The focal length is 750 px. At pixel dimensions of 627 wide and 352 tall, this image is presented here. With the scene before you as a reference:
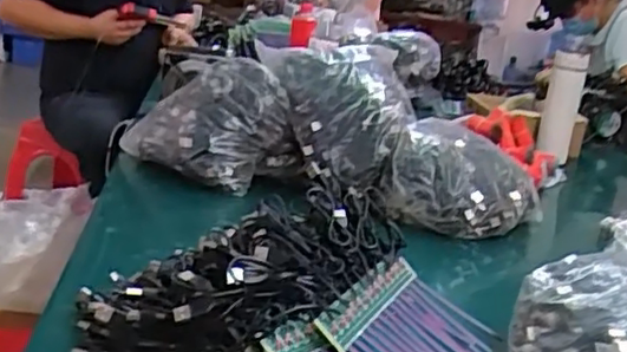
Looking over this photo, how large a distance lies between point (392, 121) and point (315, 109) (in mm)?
108

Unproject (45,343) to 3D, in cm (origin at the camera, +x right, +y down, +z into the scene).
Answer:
(-21.4, 13.4, 60.4)

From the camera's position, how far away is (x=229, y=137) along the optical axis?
104.7 centimetres

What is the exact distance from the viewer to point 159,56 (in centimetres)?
217.7

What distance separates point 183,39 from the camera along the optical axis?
89.47 inches

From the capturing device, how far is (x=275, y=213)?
0.68m

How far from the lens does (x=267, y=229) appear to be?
66.0 centimetres

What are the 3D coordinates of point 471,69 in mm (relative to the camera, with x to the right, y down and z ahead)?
(434, -293, 2041)

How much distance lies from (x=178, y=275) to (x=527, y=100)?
3.982 ft

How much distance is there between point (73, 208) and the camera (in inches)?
70.41

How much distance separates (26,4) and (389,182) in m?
1.60

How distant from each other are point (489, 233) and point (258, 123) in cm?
35.4

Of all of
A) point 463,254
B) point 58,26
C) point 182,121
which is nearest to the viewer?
point 463,254

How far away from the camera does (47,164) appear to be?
8.316ft

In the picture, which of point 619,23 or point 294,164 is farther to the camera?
point 619,23

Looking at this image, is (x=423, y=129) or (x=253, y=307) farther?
(x=423, y=129)

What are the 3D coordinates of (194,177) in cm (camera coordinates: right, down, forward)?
(-16.9, 0.2, 106.1)

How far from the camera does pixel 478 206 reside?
96.6cm

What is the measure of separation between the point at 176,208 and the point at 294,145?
0.19 m

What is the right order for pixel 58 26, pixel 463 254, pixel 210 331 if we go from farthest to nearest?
pixel 58 26
pixel 463 254
pixel 210 331

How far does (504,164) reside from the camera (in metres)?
1.03

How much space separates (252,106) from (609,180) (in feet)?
3.46

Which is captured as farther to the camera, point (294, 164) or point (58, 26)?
point (58, 26)
